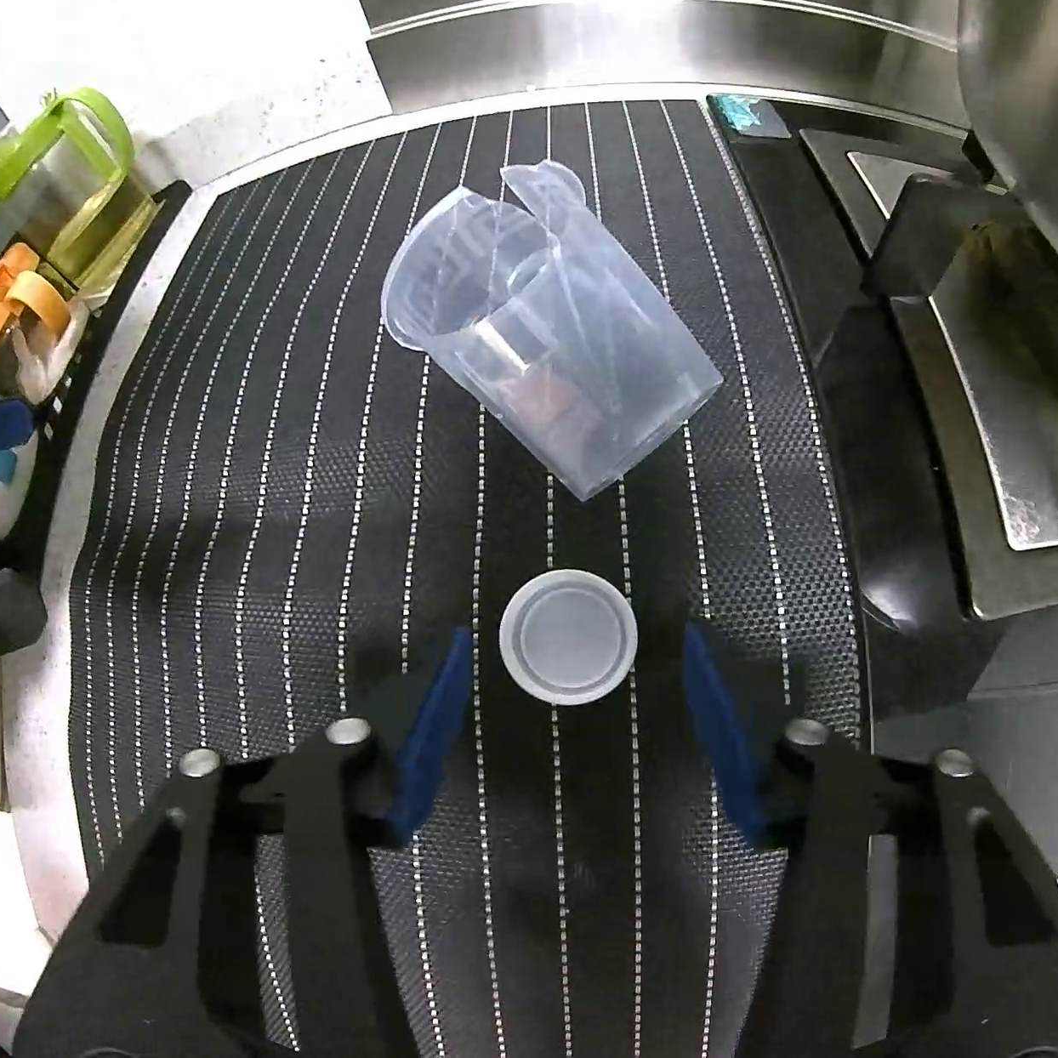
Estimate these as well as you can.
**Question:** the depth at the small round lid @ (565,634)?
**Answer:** 123 millimetres

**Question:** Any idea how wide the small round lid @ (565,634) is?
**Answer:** 33 millimetres

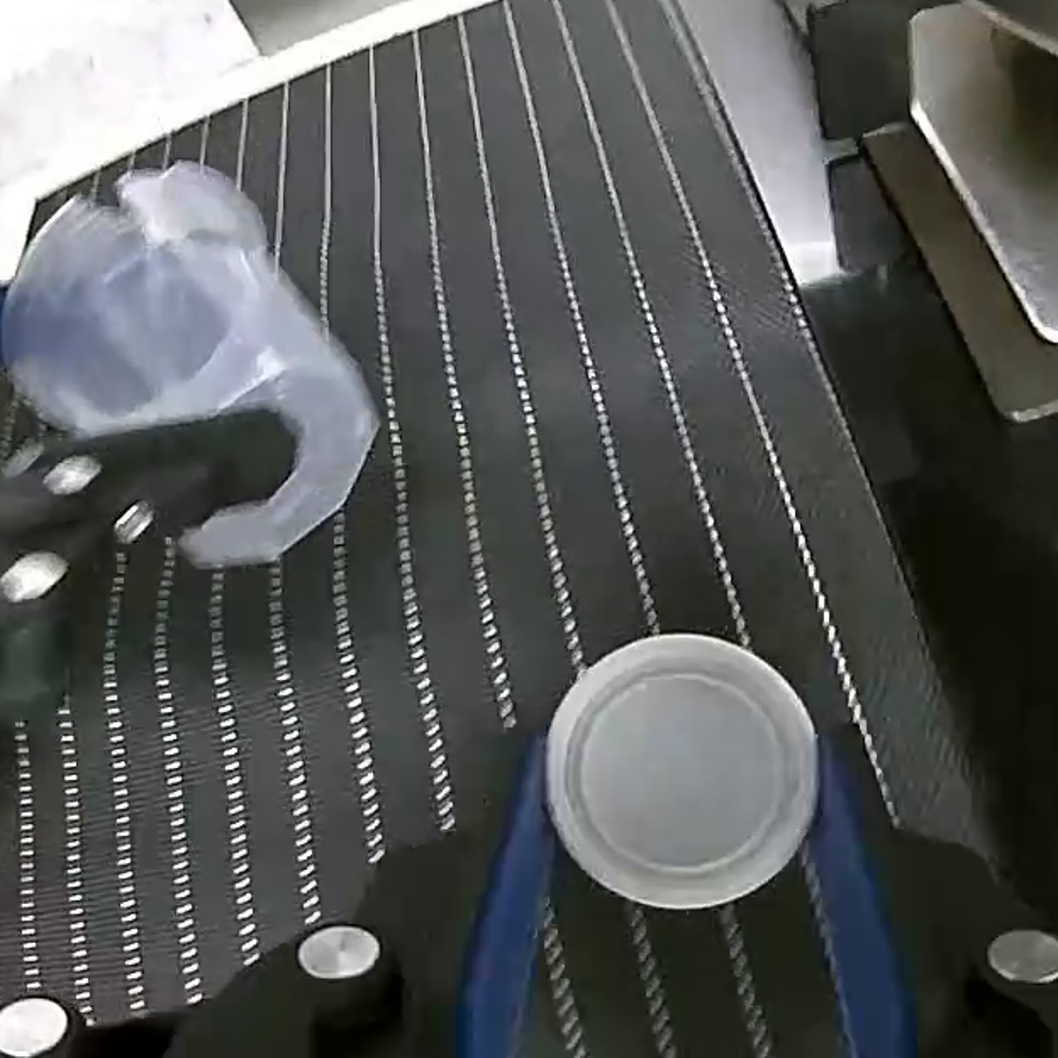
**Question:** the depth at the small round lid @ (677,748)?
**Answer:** 122 millimetres

